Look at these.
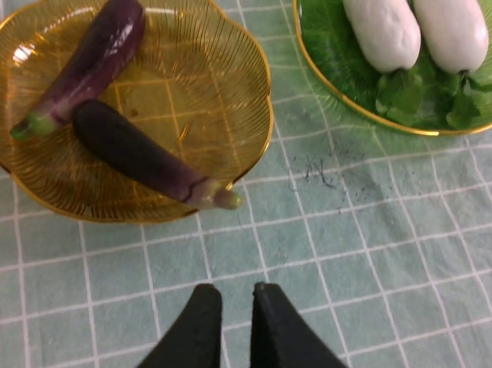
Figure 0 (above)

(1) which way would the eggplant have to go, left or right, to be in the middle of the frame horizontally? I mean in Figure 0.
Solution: right
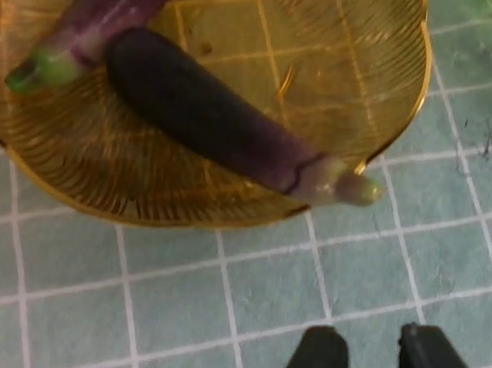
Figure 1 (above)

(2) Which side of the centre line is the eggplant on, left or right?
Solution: left
